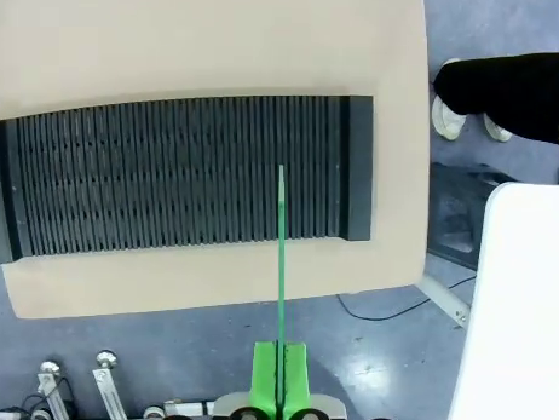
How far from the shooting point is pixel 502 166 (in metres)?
1.571

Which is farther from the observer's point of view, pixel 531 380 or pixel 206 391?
pixel 206 391

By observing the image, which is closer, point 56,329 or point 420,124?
point 420,124

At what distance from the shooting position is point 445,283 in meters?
1.641

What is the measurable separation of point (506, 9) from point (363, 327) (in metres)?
1.394

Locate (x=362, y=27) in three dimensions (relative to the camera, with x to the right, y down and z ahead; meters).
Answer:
(0.107, -0.239, 0.524)

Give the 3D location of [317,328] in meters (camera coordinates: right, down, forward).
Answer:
(0.146, 0.448, 1.596)

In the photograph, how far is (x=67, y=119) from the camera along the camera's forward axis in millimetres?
471

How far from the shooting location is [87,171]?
1.606ft

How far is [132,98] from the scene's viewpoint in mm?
500

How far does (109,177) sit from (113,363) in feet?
4.114

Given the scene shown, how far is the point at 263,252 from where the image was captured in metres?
0.563

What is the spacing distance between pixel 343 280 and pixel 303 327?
1053 millimetres

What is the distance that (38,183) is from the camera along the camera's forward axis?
1.569 ft

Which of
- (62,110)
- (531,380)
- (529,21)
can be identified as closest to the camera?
(62,110)

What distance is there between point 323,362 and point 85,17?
149.6cm

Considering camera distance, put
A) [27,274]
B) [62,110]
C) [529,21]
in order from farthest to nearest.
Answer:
[529,21]
[27,274]
[62,110]

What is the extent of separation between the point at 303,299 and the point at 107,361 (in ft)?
2.554

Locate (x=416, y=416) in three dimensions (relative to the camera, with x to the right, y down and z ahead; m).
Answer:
(0.647, 0.948, 1.784)

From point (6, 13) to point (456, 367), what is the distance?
200.0cm

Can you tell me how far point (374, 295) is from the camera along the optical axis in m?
1.606

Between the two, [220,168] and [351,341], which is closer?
[220,168]

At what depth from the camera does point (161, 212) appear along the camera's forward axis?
51.4 cm
